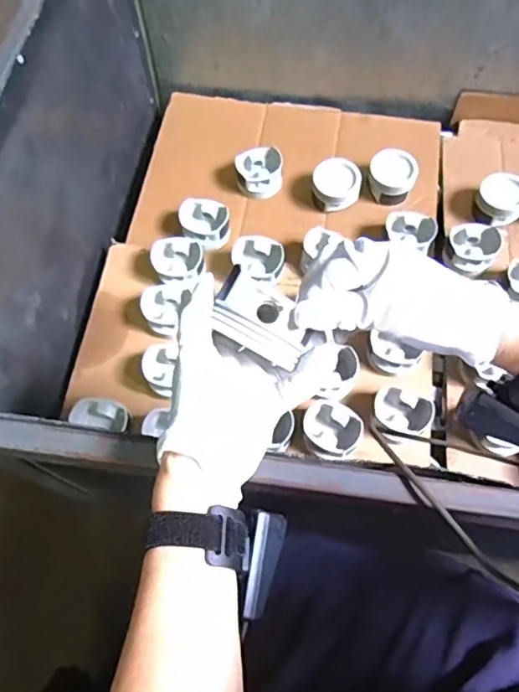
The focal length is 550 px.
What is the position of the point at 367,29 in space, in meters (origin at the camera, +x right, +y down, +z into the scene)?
(0.167, -0.489, 0.855)

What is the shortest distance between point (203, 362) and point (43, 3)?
19.70 inches

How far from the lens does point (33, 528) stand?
43.25 inches

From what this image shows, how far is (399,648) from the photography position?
428 millimetres

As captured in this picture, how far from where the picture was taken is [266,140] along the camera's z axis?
97.1 centimetres

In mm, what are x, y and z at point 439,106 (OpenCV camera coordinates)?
(314, -416, 960)

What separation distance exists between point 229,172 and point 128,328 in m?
0.320

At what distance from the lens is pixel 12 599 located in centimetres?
105.3

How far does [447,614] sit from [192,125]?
33.94 inches

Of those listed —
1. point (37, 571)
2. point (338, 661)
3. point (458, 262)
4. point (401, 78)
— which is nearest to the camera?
point (338, 661)

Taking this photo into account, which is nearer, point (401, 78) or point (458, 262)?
point (458, 262)

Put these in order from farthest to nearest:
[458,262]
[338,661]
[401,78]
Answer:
[401,78] → [458,262] → [338,661]

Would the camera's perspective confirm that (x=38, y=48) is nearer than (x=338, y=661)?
No

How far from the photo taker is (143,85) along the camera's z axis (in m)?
0.949

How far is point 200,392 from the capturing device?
37.8cm

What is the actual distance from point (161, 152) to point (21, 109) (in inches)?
15.16

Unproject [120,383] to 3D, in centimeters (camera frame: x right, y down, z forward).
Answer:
(-20.1, 5.4, 79.5)

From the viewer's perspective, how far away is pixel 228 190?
0.931 meters

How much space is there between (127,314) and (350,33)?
1.838ft

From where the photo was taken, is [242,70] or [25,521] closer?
[242,70]

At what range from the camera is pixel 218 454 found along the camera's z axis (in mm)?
372

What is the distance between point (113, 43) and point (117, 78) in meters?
0.049

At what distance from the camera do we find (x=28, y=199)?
2.156 ft
